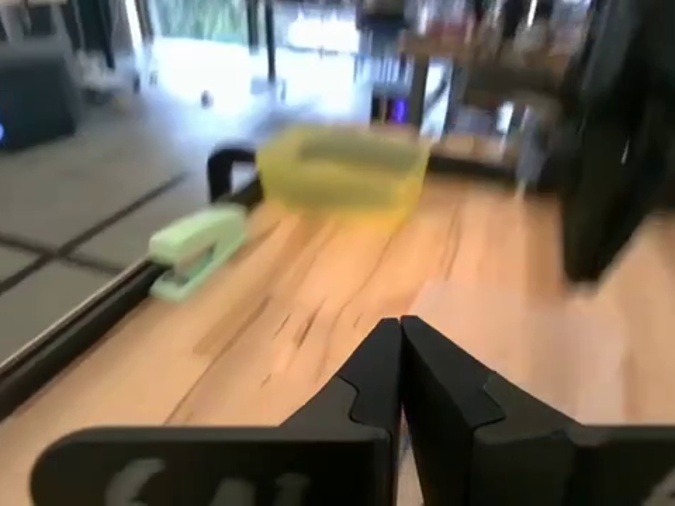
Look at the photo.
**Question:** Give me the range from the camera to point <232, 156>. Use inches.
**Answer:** around 23.6 in

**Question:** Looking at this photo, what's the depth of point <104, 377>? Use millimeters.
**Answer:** around 323 mm

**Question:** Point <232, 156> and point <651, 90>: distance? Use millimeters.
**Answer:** around 496 mm

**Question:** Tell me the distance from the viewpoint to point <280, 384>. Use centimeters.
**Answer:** around 32.4 cm

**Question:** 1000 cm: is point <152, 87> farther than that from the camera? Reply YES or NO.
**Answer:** NO

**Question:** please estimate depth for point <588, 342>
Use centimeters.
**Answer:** around 36.7 cm

